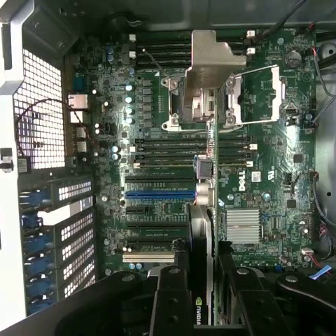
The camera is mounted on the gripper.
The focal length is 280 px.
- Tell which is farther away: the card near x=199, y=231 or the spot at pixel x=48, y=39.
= spot at pixel x=48, y=39
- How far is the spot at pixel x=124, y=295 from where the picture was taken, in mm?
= 94
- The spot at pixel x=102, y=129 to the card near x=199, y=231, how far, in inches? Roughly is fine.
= 10
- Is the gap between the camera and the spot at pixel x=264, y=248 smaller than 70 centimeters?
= Yes.
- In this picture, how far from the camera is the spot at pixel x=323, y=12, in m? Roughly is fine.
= 0.30
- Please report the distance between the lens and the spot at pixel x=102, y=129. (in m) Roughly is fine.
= 0.36
